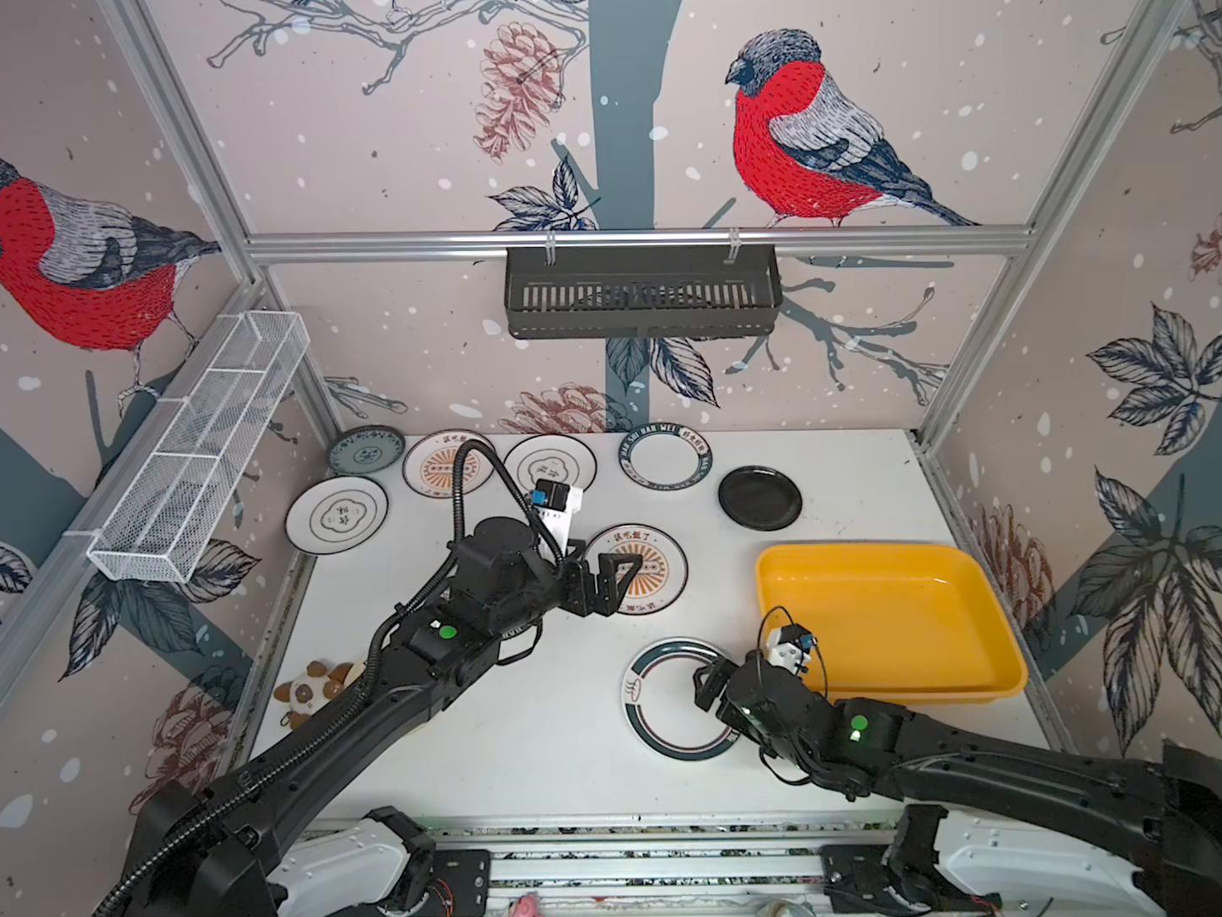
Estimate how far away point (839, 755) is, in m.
0.58
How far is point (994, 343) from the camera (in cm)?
105.9
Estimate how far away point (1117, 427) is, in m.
0.79
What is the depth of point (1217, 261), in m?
0.66
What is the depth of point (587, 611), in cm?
66.6
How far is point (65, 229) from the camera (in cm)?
66.2
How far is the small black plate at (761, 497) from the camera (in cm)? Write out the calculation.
True size ≈ 14.9 cm
Edge pixels: (723, 478), (799, 516)
Apparent size = sqrt((799 - 723)^2 + (516 - 478)^2) = 85 px
Focal length ≈ 620 px
Distance from the camera = focal length * true size / apparent size = 620 * 14.9 / 85 = 108.7 cm
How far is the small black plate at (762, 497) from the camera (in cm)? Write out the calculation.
True size ≈ 12.5 cm
Edge pixels: (747, 526), (776, 468)
Apparent size = sqrt((776 - 747)^2 + (526 - 468)^2) = 65 px
Distance from the camera = focal length * true size / apparent size = 620 * 12.5 / 65 = 119.2 cm
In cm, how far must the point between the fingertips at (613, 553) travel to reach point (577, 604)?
10.7
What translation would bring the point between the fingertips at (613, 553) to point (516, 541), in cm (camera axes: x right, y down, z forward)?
-9.5, -2.8, -17.2
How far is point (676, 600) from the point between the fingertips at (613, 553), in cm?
26.1
